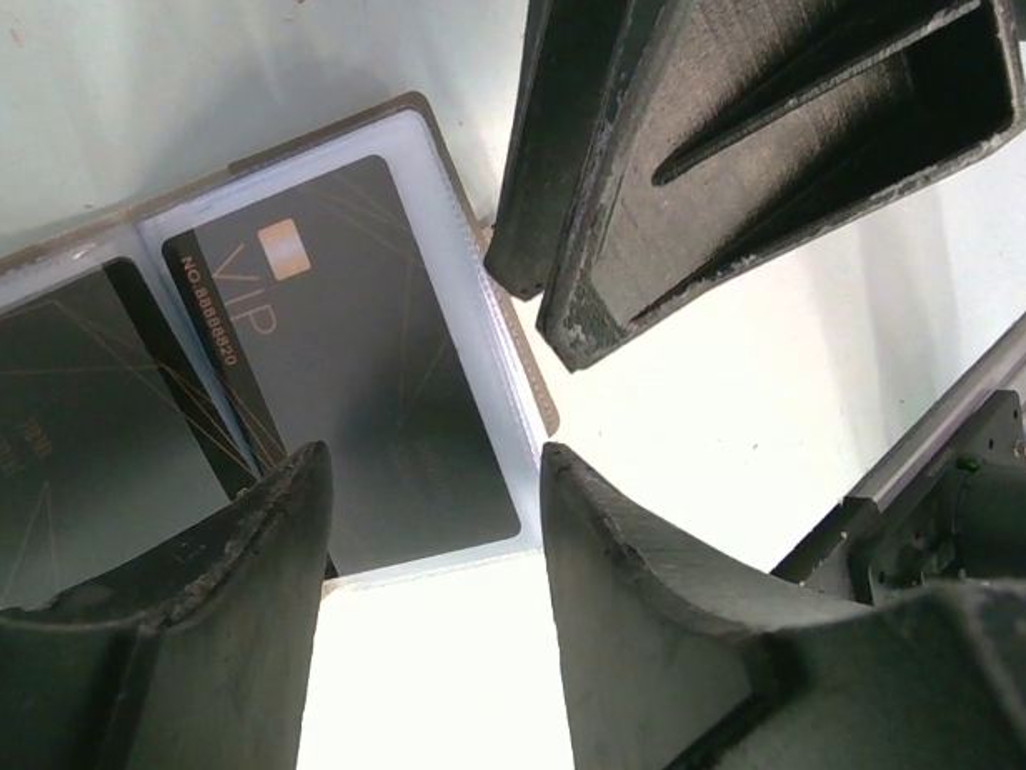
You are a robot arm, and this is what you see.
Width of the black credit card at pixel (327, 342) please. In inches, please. Approximately 1.9 inches.
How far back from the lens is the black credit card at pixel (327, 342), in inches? Looks like 5.8 inches.
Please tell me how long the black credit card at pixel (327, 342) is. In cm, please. Roughly 8.3 centimeters.
